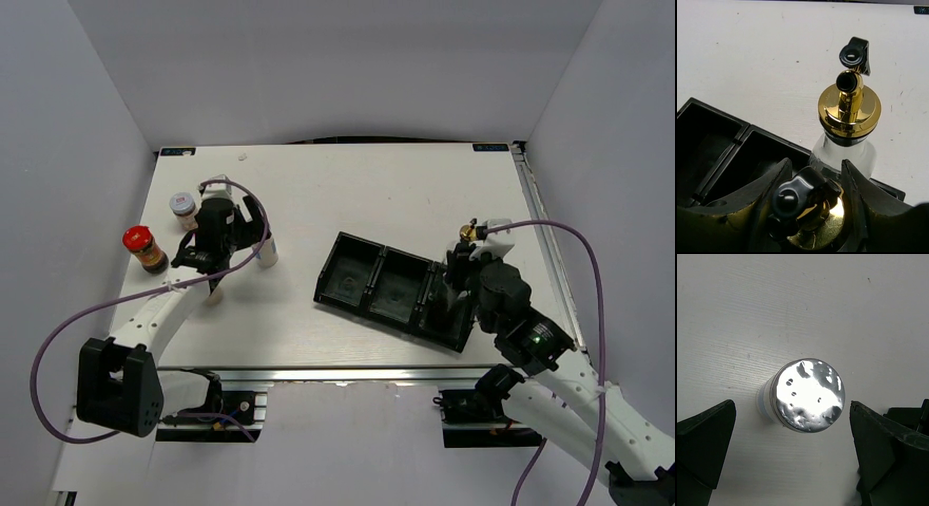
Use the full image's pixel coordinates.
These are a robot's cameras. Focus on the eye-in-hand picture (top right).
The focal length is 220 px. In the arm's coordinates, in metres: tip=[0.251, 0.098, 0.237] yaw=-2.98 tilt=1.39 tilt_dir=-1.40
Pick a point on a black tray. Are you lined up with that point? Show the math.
Black tray: pixel (706, 142)
Spot straight below the gripper: (818, 172)
Error right in the image ≈ -0.227 m
Error up in the image ≈ 0.133 m
Image right, in the arm's axes = (cos(yaw), sin(yaw)) = (cos(-2.98), sin(-2.98)) = (-0.987, -0.161)
Image up, in the arm's axes = (-sin(yaw), cos(yaw)) = (0.161, -0.987)
Move = error right * image right + error up * image up = -0.227 * (-0.987, -0.161) + 0.133 * (0.161, -0.987) = (0.245, -0.095) m
New position = tip + move = (0.251, 0.098) + (0.245, -0.095) = (0.496, 0.003) m
Distance to move = sqrt(0.245^2 + (-0.095)^2) = 0.263 m
Lined up (within 0.02 m)? 0.263 >= 0.02, so no
